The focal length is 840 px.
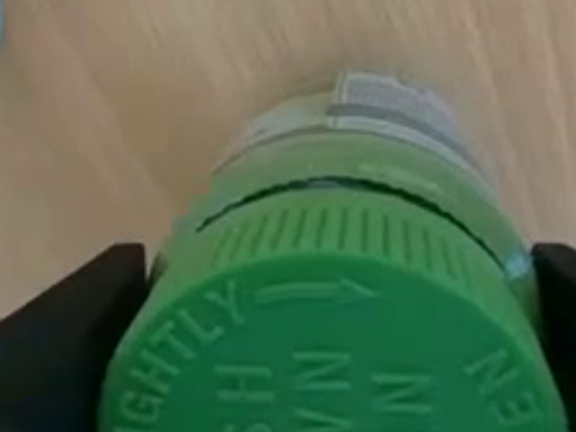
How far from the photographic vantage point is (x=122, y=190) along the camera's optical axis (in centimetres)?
17.0

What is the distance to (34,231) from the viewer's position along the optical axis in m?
0.169

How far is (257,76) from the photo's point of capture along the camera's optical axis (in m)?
0.168

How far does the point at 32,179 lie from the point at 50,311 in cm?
8.7

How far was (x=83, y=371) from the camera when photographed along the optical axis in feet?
0.270

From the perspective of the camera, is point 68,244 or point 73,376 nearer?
point 73,376

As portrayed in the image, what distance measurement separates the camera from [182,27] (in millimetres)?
165

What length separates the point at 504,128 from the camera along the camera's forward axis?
17.5 cm

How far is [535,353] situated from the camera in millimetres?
78

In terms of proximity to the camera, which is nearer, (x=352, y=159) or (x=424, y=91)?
(x=352, y=159)

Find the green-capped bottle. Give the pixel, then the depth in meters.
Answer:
(326, 410), 0.078 meters

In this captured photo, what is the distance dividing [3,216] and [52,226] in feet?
0.033

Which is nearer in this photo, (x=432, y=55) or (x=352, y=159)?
(x=352, y=159)

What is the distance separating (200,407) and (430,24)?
0.374ft

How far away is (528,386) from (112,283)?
1.81 inches

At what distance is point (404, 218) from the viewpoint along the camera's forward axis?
0.083 meters

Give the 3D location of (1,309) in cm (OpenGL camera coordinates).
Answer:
(-5.9, -1.9, -17.1)

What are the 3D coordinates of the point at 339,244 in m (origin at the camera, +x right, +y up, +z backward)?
(0.004, -0.002, -0.075)
